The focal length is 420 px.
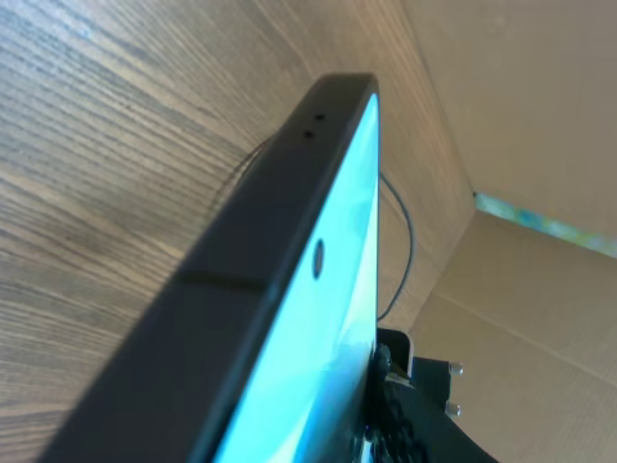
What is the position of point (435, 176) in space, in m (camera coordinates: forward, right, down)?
(0.723, 0.219, -0.095)

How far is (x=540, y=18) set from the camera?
1.360 ft

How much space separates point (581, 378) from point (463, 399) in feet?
0.68

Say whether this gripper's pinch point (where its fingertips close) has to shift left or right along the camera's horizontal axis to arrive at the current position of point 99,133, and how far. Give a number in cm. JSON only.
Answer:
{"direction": "left", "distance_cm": 15.1}

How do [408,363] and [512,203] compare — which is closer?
[408,363]

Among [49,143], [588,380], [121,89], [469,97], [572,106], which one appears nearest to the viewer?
[49,143]

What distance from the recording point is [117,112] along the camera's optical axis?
0.30 m

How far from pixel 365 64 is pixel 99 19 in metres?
0.30

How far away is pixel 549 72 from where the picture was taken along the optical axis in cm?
47.2

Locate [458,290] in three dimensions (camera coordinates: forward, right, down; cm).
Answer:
(88.5, 31.8, 12.4)

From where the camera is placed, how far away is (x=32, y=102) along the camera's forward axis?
0.27 meters

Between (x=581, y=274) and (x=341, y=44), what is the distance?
65.4 cm

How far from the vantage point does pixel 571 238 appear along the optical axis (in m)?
0.81

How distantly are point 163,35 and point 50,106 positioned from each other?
0.10m

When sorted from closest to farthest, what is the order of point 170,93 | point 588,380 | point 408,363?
point 408,363 → point 170,93 → point 588,380

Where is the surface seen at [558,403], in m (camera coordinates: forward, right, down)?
(0.724, 0.438, 0.301)

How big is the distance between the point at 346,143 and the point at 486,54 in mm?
515

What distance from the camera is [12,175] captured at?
0.891 ft

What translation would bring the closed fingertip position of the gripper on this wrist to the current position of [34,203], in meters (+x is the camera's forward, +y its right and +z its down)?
(0.192, -0.189, -0.053)

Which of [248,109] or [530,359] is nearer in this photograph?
[248,109]

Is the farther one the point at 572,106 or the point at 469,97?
the point at 469,97

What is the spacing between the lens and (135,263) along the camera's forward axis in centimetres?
36.1

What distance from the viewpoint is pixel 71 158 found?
294 mm

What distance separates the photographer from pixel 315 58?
16.73 inches

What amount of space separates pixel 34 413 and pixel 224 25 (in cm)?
35.7

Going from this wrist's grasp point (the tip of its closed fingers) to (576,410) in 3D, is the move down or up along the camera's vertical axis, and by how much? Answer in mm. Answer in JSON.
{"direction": "down", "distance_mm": 274}

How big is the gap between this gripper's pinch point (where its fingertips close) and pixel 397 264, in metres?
0.66
